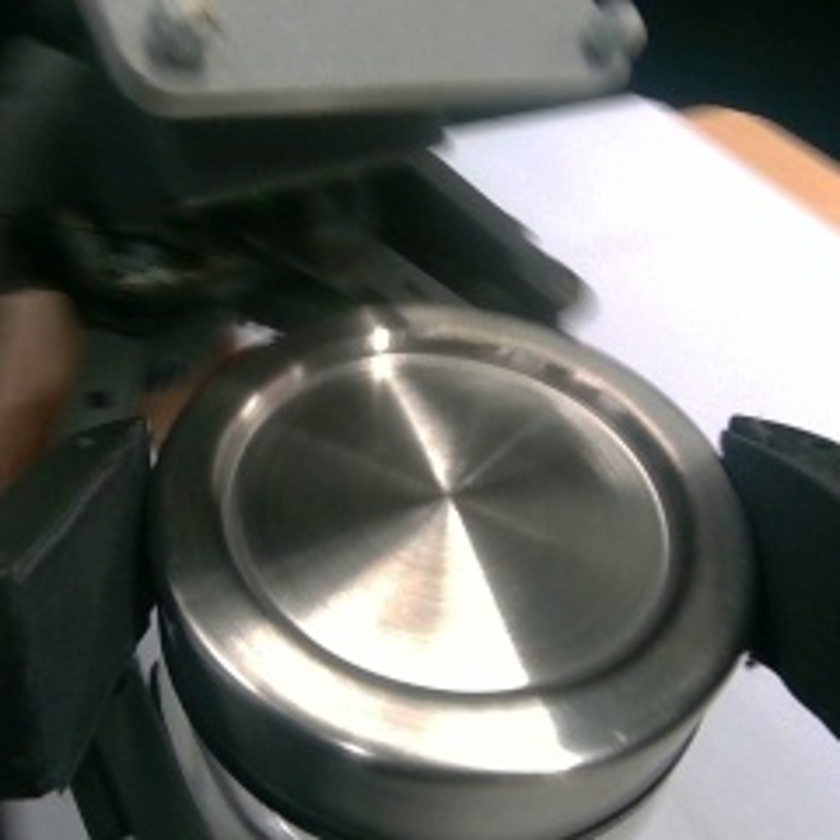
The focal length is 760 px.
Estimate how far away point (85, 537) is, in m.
0.074
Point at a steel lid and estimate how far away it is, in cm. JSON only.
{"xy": [453, 544], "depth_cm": 8.3}
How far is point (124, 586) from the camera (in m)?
0.083
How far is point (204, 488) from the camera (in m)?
0.085
